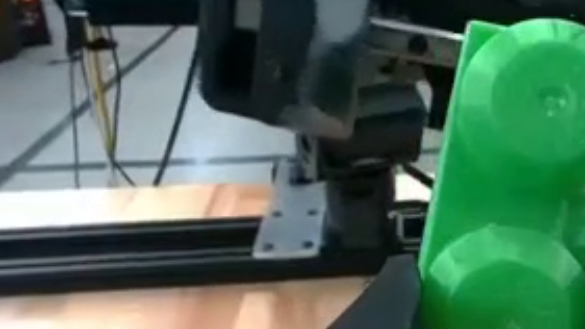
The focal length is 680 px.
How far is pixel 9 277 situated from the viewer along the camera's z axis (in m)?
0.560

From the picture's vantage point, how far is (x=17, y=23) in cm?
483.2

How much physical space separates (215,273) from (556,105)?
18.54 inches

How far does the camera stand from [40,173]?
3.082 meters

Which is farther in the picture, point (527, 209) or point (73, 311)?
point (73, 311)

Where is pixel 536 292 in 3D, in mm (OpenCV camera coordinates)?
(33, 17, 87)

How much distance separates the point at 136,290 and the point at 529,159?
0.493 m

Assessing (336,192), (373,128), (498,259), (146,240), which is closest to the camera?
(498,259)

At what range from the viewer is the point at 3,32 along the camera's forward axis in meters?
4.690

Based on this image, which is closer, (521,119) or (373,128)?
(521,119)

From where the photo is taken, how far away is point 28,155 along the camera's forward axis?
10.798 feet

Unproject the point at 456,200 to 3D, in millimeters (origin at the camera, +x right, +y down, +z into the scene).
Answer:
(24, 5, 98)

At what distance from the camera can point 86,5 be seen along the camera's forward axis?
105.5cm

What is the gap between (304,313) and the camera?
1.617 ft

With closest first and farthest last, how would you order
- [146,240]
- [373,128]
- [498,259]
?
[498,259] → [373,128] → [146,240]

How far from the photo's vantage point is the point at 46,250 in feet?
1.984

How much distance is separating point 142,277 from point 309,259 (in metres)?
0.127

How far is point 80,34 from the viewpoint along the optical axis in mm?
1132

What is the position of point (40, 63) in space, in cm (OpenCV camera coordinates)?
(-151.9, -62.9, 463.2)

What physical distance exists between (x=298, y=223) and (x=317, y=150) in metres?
0.094

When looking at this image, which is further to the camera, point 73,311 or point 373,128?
point 73,311

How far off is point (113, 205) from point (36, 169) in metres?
2.614

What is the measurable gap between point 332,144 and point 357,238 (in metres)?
0.084
